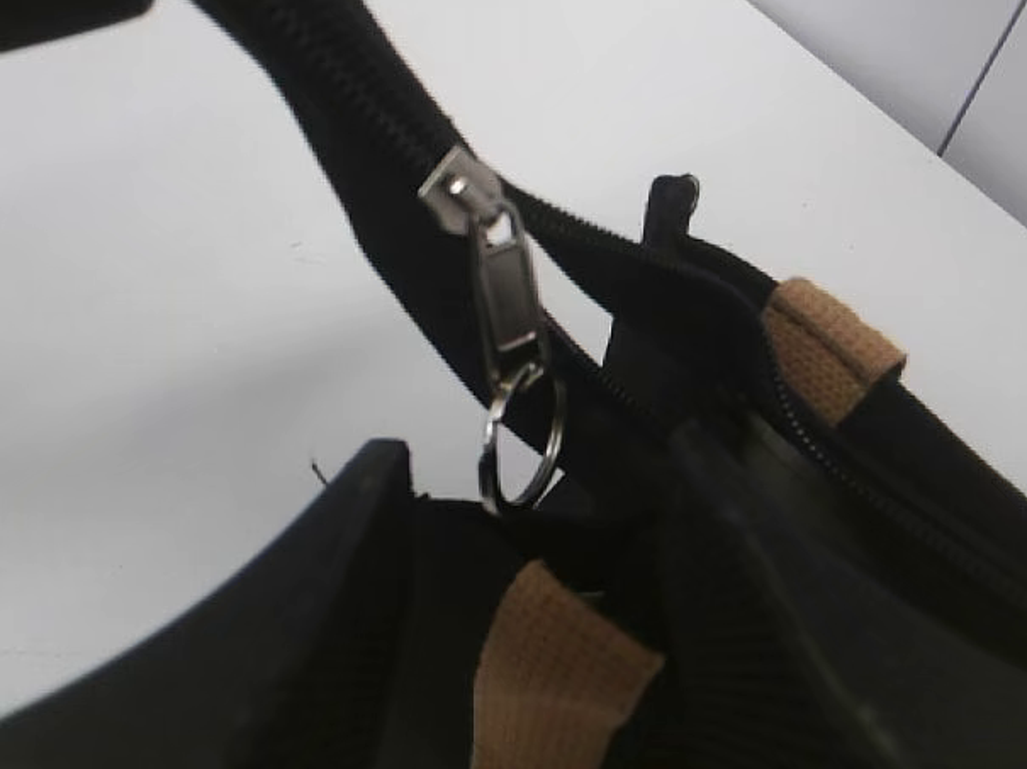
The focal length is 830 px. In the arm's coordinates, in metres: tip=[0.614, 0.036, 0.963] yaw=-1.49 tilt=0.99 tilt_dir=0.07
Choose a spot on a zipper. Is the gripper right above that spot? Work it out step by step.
Zipper: pixel (505, 292)
Going straight down, the gripper lands at: (533, 557)
Gap right in the picture ≈ -0.006 m
Gap up in the picture ≈ 0.025 m
Picture right, in the arm's axes = (cos(yaw), sin(yaw)) = (cos(-1.49), sin(-1.49)) = (0.081, -0.997)
Picture up, in the arm's axes = (-sin(yaw), cos(yaw)) = (0.997, 0.081)
Move = gap right × picture right + gap up × picture up = -0.006 × (0.081, -0.997) + 0.025 × (0.997, 0.081) = (0.024, 0.008) m
Target = tip + move = (0.614, 0.036) + (0.024, 0.008) = (0.638, 0.044) m
Distance to move = √(0.024² + 0.008²) = 0.025 m
Lined up (within 0.02 m)? 0.025 ≥ 0.02, so no
